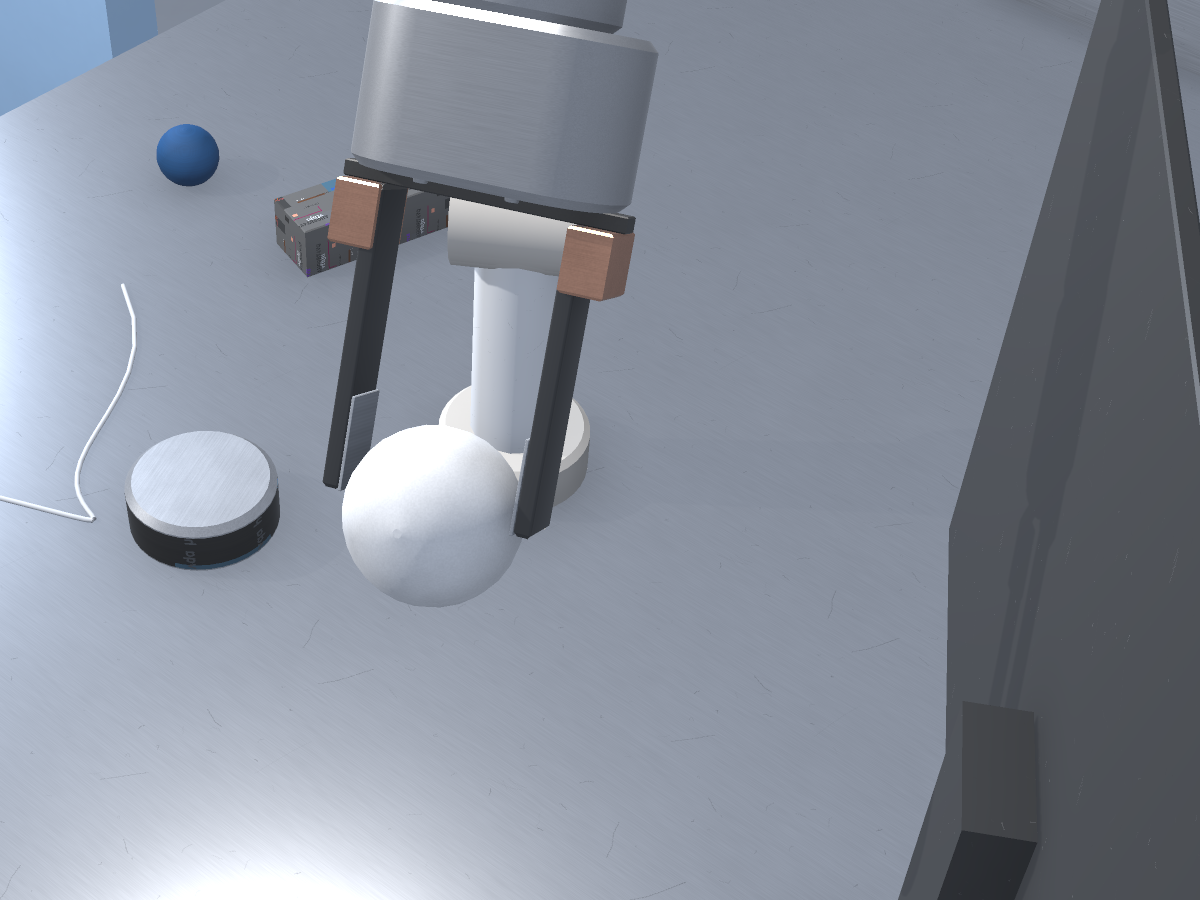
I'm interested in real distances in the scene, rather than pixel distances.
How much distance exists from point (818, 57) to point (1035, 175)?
209 millimetres

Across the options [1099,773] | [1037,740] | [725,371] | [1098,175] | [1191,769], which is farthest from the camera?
[725,371]

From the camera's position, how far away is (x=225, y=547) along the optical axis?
1031 millimetres

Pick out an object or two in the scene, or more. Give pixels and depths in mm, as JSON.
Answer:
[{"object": "ball", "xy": [431, 516], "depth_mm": 647}]

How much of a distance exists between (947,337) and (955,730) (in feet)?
2.015

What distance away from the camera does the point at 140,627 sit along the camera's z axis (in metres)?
1.011

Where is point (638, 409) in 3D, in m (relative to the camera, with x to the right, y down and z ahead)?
(0.024, -0.025, 1.165)

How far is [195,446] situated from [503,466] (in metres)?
0.441

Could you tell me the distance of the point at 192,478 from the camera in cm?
104.6

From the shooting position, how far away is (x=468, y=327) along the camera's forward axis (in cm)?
121.1

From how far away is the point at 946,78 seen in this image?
1470 mm

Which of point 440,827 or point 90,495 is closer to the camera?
point 440,827

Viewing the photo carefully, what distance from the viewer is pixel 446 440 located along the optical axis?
26.07 inches

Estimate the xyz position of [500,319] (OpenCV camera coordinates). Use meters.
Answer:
(-0.054, -0.071, 1.012)

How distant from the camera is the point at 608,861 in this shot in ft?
3.032

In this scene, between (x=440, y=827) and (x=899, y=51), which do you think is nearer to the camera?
(x=440, y=827)

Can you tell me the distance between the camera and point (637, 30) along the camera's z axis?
4.887ft
